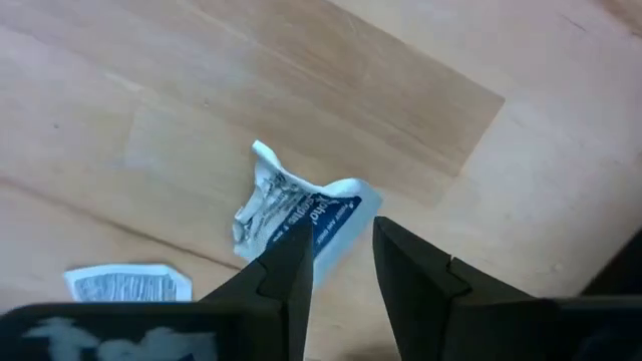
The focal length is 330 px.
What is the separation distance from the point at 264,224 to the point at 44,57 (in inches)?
3.12

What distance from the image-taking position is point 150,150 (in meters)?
0.10

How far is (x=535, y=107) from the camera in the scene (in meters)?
0.10

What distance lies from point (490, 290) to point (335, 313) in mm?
85

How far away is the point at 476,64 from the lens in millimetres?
98

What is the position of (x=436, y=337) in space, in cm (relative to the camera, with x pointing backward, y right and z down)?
(-6.4, 2.3, 3.2)

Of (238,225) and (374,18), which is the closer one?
(374,18)

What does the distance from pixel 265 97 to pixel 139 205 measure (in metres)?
0.06

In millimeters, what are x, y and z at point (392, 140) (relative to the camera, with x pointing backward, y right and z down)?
(-106, 24, -12)

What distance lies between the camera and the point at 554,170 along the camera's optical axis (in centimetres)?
11.4

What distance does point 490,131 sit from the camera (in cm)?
10.7

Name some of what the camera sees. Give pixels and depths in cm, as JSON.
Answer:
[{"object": "flat packet", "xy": [126, 284], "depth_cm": 11.8}]

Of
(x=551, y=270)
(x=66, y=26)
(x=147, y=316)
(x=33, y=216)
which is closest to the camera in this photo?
(x=147, y=316)

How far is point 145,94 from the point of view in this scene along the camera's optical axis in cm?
9.5

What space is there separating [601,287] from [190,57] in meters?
0.18

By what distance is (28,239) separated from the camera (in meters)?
0.11

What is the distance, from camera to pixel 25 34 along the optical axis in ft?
0.29
